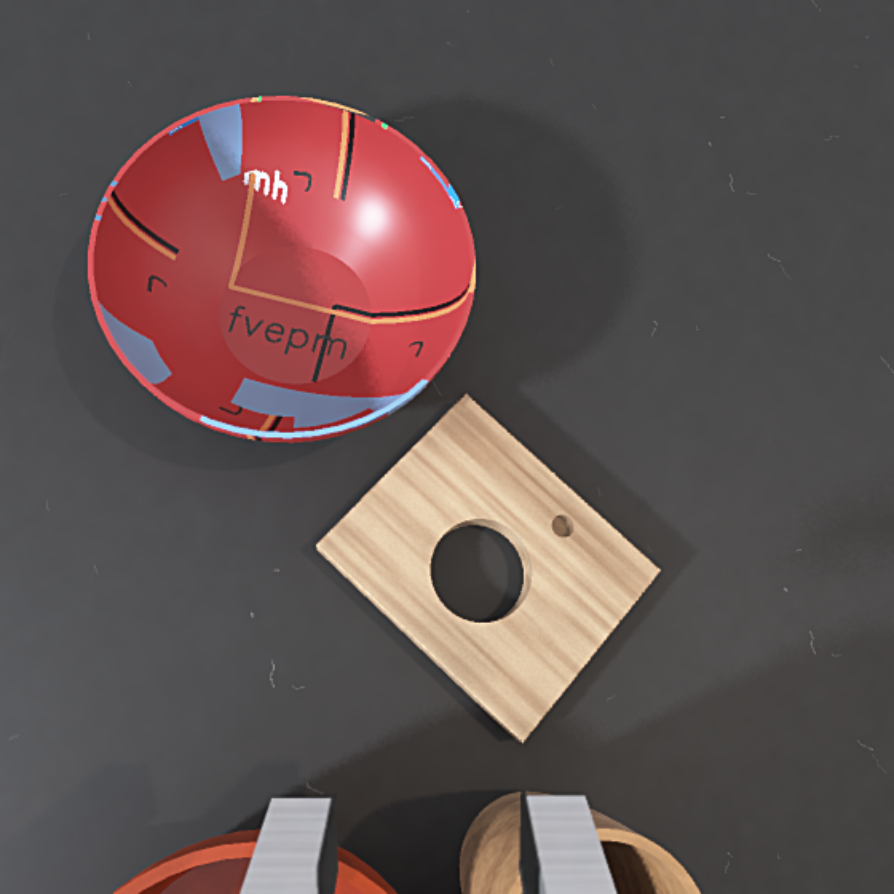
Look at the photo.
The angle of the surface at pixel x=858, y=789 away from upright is 90°.
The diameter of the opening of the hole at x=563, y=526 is 0.8 centimeters.
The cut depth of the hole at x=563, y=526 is 0.4 centimeters.
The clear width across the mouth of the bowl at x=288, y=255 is 11.7 centimeters.
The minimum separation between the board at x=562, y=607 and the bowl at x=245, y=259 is 1.8 centimeters.
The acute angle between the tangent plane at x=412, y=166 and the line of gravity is 11°.
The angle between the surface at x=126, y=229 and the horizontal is 68°.
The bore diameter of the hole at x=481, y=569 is 3.5 centimeters.
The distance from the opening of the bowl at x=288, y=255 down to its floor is 4.1 centimeters.
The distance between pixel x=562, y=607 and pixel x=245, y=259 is 17.0 centimeters.
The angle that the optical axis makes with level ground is 73°.
